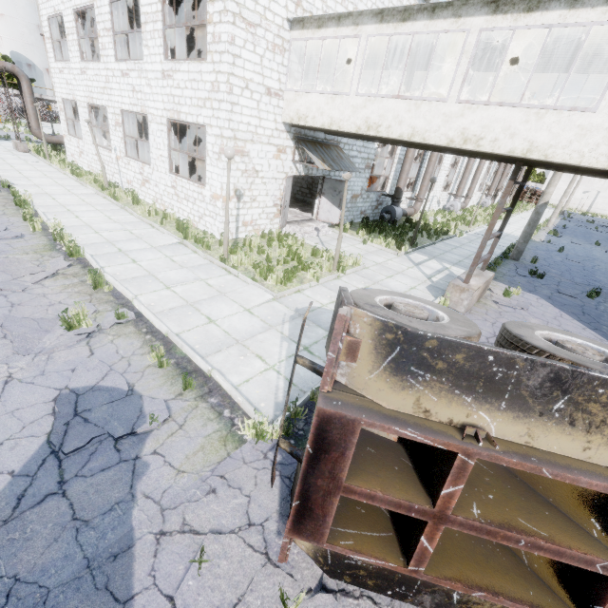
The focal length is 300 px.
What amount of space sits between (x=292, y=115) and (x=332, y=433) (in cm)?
1227

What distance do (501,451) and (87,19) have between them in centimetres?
3018

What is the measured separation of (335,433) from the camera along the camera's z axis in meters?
2.34

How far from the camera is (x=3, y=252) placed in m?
8.41

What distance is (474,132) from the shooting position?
7957 millimetres

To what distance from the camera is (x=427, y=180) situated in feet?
72.2

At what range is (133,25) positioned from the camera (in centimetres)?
2130

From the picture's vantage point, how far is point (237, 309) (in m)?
7.74

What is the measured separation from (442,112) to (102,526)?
1093 cm

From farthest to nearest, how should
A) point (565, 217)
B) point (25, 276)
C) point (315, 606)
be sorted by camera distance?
point (565, 217) → point (25, 276) → point (315, 606)

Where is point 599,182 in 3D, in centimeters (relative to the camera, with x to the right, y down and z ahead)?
(5929, -2427, 6091)

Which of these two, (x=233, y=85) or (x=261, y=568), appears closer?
(x=261, y=568)

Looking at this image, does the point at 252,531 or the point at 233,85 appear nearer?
the point at 252,531

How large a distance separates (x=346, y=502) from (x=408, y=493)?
0.87 metres

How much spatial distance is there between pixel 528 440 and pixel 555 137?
7.87 m

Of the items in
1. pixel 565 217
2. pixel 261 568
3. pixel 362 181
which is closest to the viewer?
pixel 261 568

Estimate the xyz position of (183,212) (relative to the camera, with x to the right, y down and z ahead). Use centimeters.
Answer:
(-532, -406, 1345)

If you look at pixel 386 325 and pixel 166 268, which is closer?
pixel 386 325

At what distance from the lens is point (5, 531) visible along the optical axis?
10.3 ft

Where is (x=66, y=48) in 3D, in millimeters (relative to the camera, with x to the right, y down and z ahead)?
(-15131, -16283, 19406)

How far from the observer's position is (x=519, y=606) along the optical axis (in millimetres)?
2512

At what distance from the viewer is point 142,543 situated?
127 inches

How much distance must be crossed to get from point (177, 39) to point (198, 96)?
19.3m
